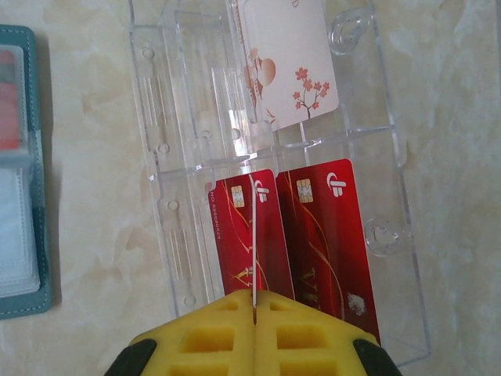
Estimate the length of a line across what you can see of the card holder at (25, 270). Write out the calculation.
Actual size ≈ 15.9 cm
Edges: (25, 27), (25, 315)
Size in the image = 315 − 27 = 288 px
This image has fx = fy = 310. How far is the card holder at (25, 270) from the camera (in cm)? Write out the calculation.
Depth = focal length × actual size ÷ size in the image = 310 × 15.9 ÷ 288 = 17.1 cm
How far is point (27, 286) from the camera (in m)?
0.162
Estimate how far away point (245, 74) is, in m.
0.160
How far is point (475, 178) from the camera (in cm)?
27.6
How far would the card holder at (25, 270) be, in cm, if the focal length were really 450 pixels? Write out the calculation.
Depth = focal length × actual size ÷ size in the image = 450 × 15.9 ÷ 288 = 24.8 cm
